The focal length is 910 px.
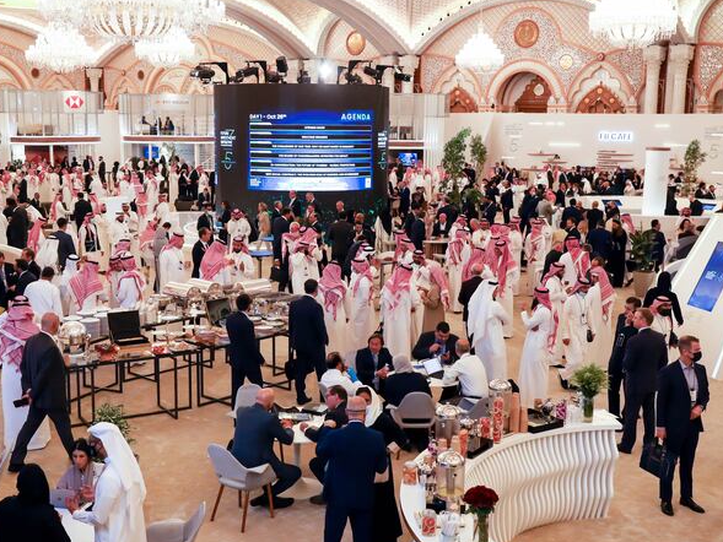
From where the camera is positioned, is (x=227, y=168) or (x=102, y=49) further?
(x=102, y=49)

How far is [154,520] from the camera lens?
6366 mm

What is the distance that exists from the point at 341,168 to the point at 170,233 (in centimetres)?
548

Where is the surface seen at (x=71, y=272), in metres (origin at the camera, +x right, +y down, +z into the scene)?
(-3.22, 0.02, 9.98)

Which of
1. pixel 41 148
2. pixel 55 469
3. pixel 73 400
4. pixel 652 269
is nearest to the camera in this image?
pixel 55 469

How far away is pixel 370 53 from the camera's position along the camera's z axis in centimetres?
3051

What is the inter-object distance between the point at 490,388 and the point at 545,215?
408 inches

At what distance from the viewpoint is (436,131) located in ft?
87.0

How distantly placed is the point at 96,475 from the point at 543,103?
973 inches

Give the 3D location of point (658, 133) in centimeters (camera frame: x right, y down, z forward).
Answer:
(727, -338, 2240)

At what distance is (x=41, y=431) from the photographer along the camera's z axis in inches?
303

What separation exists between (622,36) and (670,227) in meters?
3.48

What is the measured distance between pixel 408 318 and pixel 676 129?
14507mm

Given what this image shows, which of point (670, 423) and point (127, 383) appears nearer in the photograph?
point (670, 423)

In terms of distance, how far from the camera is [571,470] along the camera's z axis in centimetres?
644

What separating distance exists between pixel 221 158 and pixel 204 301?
874 centimetres

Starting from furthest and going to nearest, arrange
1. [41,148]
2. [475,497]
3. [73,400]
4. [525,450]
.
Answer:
[41,148] > [73,400] > [525,450] > [475,497]

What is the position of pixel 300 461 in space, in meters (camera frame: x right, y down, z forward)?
(-0.49, 1.53, 7.25)

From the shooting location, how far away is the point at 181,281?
1184 cm

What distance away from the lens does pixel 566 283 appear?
10900 millimetres

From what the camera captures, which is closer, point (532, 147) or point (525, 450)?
point (525, 450)

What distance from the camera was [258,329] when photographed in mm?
8965

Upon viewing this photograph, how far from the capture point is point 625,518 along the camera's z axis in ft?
21.8
